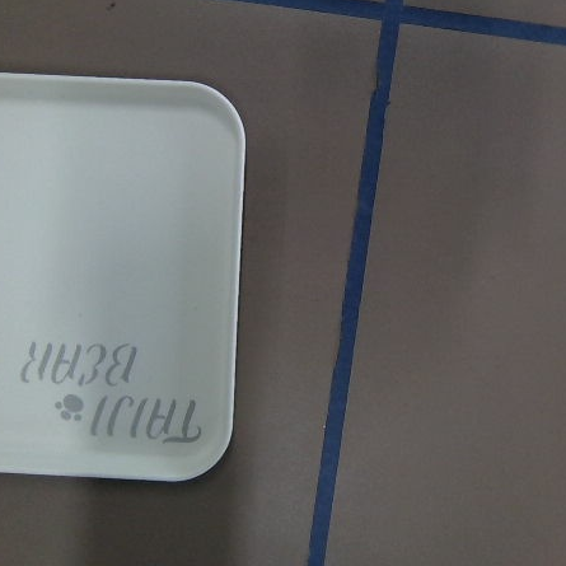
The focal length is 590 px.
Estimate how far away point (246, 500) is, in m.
0.342
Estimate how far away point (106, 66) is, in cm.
33.6
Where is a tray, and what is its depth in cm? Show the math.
Position in the image: (82, 197)
Edges: (67, 474), (85, 78)
Size in the image = √((85 − 67)² + (474 − 78)²) = 396 px
True size ≈ 22.6 cm
Distance from the camera = focal length × true size / size in the image = 590 × 22.6 / 396 = 33.7 cm
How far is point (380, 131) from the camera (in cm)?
33.8
